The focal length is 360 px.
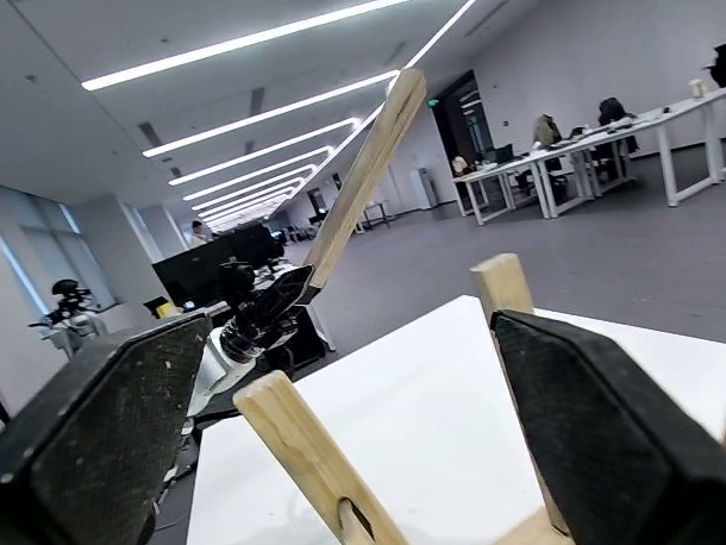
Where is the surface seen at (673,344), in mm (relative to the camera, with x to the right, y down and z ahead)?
(395, 92, 464)

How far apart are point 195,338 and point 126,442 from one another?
0.104 feet

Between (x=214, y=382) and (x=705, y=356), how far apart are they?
56.2 cm

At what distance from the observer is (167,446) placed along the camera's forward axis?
7.3cm

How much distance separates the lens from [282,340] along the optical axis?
389mm

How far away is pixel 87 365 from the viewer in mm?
60

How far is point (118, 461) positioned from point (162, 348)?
0.074ft

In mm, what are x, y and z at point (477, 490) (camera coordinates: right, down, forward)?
(120, 228, 365)

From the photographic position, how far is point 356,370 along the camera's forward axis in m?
0.749

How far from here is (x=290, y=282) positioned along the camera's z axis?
355 millimetres

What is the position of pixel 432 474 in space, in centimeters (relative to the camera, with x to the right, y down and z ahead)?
(8.1, 23.5, 40.8)

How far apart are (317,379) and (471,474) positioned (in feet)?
1.492

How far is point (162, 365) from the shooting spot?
0.074 meters

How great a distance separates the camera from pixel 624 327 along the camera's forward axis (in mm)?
535

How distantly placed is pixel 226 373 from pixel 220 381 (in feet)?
0.036

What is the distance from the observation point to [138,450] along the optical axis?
0.064 meters

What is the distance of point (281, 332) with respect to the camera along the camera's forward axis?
379mm

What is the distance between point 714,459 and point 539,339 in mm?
33
